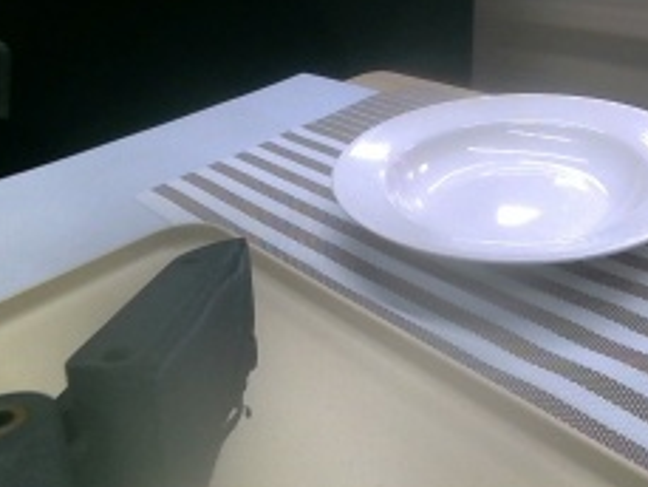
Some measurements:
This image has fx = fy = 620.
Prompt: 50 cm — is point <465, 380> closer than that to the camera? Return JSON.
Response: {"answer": true}

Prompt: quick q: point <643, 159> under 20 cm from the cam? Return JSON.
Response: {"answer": false}

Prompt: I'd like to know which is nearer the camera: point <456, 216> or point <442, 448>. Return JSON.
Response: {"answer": "point <442, 448>"}

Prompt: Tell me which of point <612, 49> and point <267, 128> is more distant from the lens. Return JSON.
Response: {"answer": "point <612, 49>"}

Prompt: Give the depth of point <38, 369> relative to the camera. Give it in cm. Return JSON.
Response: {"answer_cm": 30.4}

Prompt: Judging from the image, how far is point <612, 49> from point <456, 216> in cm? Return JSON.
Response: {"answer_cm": 134.7}

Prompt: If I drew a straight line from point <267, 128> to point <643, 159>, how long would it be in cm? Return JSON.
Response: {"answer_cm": 31.0}

